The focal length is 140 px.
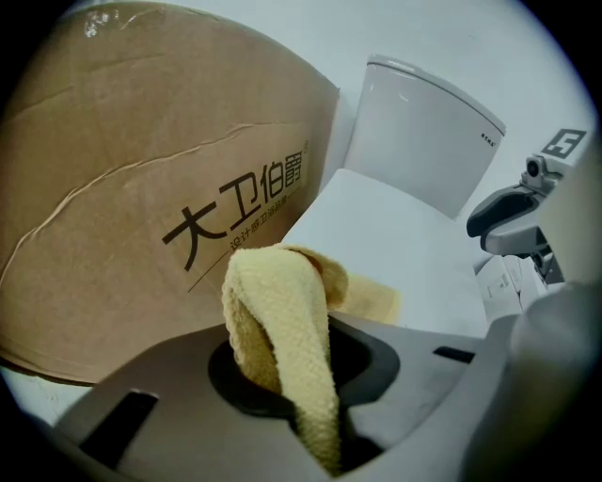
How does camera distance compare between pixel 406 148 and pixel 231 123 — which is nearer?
pixel 231 123

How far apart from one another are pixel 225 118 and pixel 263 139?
0.269 feet

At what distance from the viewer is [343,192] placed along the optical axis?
25.5 centimetres

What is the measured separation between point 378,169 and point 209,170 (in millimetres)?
360

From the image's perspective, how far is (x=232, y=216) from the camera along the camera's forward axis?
20.8 centimetres

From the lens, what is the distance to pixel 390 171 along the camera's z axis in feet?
0.98

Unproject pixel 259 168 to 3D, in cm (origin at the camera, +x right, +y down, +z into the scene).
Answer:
(-7.0, -12.1, 21.6)

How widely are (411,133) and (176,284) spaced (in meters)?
0.51

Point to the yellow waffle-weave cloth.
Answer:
[282,320]

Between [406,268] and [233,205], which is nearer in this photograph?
[406,268]

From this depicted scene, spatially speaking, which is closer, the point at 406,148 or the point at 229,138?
the point at 229,138

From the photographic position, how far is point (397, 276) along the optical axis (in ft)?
0.53

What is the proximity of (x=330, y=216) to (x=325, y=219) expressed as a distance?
0.036 feet

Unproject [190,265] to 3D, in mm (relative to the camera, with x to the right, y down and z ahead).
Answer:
(-148, 33, 161)

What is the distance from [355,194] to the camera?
25.5cm

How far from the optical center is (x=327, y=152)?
48.8cm

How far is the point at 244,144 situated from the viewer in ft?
0.53

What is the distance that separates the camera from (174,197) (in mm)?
111
